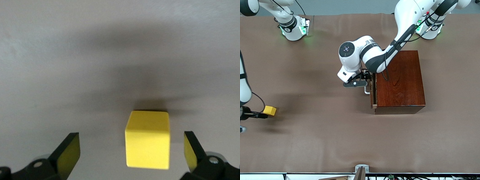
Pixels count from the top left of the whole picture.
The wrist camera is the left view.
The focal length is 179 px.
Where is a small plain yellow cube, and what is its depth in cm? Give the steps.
Location: (148, 139)
Edges: (125, 138), (170, 140)
Size in pixels = √((170 − 125)² + (140 − 138)²) = 45 px
Real size ≈ 5.1 cm
Distance = focal length × real size ÷ size in pixels = 179 × 5.1 ÷ 45 = 20.3 cm
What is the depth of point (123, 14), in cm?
20.8
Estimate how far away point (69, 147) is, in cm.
13.0
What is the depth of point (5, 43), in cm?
23.1
